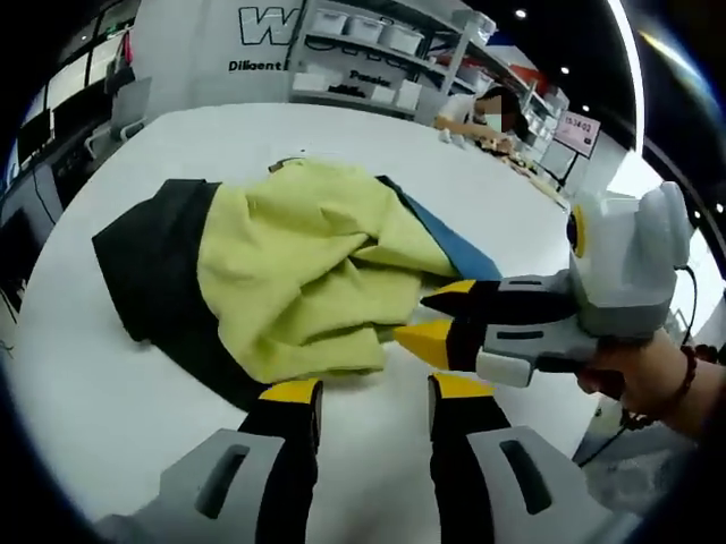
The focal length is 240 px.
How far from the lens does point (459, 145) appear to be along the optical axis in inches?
35.55

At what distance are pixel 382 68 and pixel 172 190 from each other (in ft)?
9.836

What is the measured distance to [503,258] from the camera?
1.052ft

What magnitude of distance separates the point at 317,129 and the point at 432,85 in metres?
2.917

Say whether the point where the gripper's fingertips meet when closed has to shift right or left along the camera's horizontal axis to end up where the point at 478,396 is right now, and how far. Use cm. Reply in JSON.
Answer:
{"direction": "right", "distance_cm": 4.6}

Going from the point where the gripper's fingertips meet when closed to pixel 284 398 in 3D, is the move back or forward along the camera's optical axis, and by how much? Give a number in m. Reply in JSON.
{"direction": "back", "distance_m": 0.039}

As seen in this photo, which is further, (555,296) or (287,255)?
(287,255)

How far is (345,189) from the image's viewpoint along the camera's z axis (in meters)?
0.255

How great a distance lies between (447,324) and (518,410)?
0.130 meters

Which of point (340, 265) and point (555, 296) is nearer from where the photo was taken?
point (555, 296)

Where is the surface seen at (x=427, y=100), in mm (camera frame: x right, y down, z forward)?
(451, -1320, 1467)

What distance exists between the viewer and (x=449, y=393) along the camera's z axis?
0.277 feet

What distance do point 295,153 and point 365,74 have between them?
2.612 metres

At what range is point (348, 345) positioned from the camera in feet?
0.502

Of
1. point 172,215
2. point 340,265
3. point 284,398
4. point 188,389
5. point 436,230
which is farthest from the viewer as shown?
point 436,230

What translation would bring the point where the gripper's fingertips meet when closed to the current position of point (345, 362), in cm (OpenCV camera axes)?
(-1.1, 0.5, 1.5)

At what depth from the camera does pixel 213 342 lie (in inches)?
5.25

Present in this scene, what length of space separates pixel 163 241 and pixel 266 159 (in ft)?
0.872

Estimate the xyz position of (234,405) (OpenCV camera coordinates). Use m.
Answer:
(-0.082, 0.081, 0.114)

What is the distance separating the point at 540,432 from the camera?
14.3 centimetres

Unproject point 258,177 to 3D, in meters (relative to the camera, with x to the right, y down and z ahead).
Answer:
(-0.154, -0.132, 0.293)

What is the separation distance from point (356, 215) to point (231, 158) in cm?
26.7

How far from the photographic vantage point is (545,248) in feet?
1.375

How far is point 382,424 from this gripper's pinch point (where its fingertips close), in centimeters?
5.0

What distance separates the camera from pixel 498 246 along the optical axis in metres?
0.342

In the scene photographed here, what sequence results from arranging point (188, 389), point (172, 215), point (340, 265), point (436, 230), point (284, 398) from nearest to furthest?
1. point (284, 398)
2. point (188, 389)
3. point (172, 215)
4. point (340, 265)
5. point (436, 230)

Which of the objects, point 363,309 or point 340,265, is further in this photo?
point 340,265
